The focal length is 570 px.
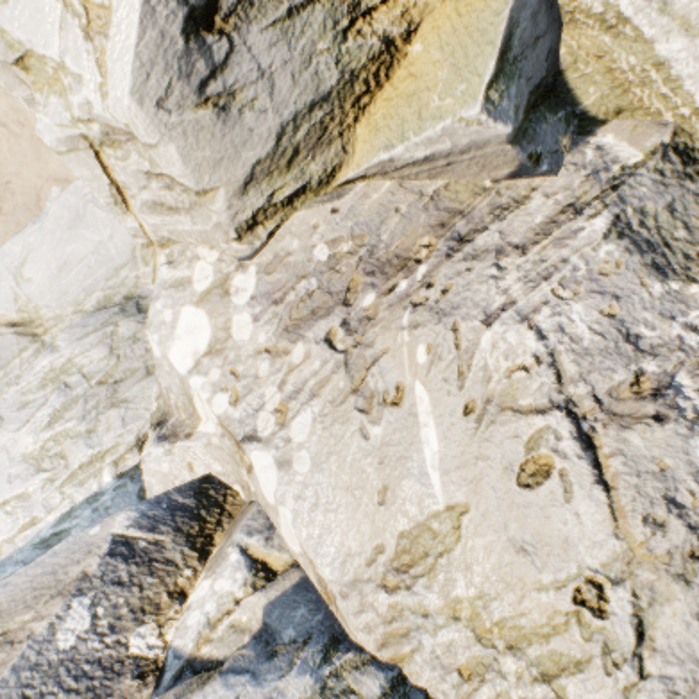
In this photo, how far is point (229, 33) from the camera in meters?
7.50

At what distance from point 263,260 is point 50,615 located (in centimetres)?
589

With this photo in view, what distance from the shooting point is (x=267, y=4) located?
7.60m

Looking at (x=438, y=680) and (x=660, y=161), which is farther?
(x=660, y=161)

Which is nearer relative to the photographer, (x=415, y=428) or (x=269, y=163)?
(x=415, y=428)

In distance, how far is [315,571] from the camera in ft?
24.0

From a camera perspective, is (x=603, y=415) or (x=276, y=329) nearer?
(x=603, y=415)

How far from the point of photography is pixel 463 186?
8660mm

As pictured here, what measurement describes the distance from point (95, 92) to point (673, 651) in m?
9.26

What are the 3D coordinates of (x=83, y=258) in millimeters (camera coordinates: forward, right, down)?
(14643, -6712, -2211)

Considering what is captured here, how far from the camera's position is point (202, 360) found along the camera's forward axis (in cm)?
868

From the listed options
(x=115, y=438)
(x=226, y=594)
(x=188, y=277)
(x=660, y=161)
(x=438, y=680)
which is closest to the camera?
(x=438, y=680)

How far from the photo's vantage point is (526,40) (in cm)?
781

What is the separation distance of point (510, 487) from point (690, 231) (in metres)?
4.18

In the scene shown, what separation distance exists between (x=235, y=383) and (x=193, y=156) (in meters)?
3.10

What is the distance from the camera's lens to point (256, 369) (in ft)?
27.5

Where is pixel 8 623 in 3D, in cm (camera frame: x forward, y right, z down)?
(749, -473, 380)

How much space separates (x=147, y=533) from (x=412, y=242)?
5707 mm

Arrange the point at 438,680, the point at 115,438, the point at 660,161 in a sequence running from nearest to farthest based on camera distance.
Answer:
the point at 438,680 < the point at 660,161 < the point at 115,438

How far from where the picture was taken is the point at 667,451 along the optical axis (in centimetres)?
666

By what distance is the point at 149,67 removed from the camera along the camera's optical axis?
7082 mm

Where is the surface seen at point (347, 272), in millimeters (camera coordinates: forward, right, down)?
(8560, -33, -1078)

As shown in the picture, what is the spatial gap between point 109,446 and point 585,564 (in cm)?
923
